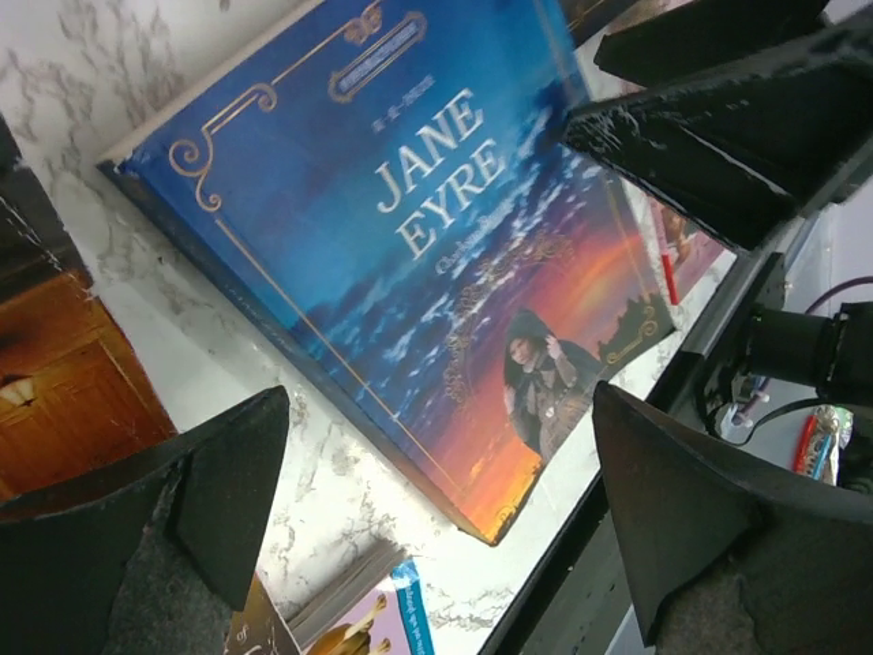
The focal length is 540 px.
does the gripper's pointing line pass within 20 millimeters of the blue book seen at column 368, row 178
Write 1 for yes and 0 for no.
0
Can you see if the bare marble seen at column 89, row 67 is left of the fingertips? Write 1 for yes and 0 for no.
1
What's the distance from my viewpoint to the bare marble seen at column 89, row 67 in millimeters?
128 millimeters
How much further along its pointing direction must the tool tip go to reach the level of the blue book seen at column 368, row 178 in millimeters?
53 millimeters
